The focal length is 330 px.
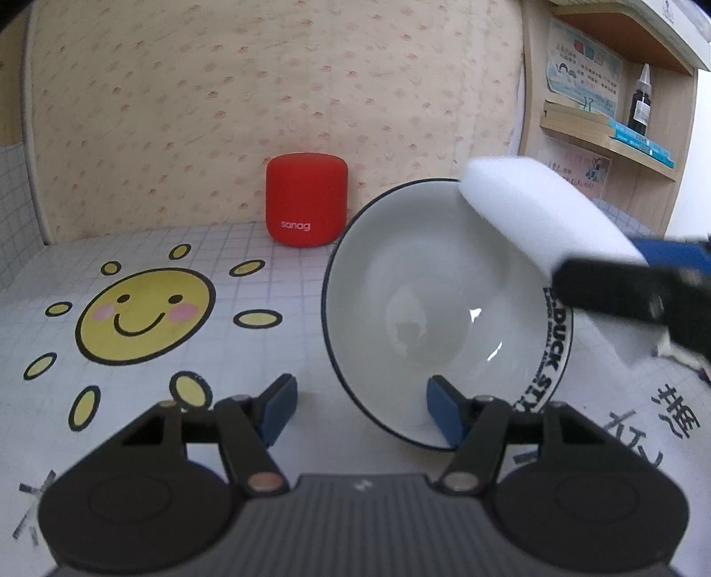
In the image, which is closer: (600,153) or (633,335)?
(633,335)

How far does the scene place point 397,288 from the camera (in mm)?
138

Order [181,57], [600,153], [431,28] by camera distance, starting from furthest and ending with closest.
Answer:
[600,153] > [431,28] > [181,57]

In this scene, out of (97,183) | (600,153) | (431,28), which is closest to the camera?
(431,28)

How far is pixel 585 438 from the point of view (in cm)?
6.9

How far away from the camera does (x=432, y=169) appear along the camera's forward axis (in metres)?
0.35

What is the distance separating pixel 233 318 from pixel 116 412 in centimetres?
10.2

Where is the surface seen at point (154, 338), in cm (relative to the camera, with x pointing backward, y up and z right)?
(-18.6, -2.0, -13.7)

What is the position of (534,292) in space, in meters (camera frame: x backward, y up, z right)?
(-0.133, 0.007, 0.075)

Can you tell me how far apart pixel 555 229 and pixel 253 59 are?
1.000 feet

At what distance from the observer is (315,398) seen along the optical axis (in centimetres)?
16.6

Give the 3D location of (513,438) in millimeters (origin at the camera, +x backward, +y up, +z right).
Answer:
(-85, -39, 44)

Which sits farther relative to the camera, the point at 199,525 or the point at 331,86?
the point at 331,86

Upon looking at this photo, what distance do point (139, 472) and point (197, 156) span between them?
329 millimetres

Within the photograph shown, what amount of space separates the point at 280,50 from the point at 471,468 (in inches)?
13.56

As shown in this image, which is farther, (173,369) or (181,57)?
(181,57)

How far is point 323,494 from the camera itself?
2.13 inches

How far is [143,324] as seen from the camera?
19.6cm

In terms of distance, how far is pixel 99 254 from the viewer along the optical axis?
0.882 ft

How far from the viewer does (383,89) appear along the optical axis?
28.1 cm

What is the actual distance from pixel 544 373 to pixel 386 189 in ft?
0.92

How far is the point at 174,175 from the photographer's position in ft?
0.96

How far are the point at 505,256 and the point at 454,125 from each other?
9.94 inches
